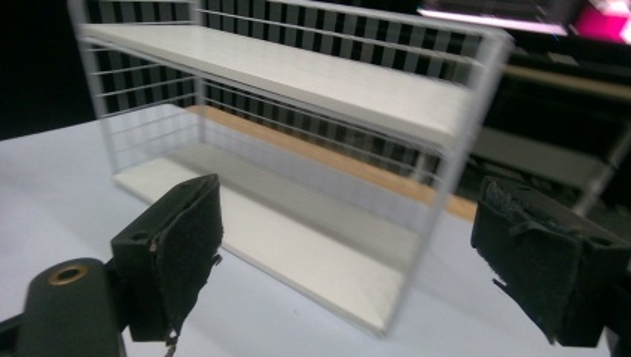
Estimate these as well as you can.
> Tell me the distance from the viewpoint to the spot at pixel 295,301. Answer in millimetres.
314
> the depth at the spot at pixel 34,176, in millimetres?
436
> The rack @ 296,148 is how far from the camera, in millimetres?
611
> I'd like the distance from the camera to the spot at pixel 225,58. Answer in millimetres.
286
